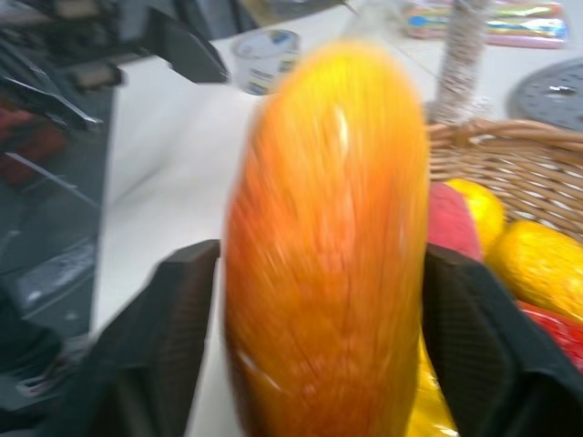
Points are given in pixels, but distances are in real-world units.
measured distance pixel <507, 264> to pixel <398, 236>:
0.167 meters
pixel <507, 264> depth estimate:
0.202 meters
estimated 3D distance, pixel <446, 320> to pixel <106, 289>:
0.280 meters
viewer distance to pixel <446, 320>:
0.072 meters
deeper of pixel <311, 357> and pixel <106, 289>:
Pixel <106, 289>
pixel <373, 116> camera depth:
0.075 meters
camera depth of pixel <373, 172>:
0.072 meters
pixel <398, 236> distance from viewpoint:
0.072 meters
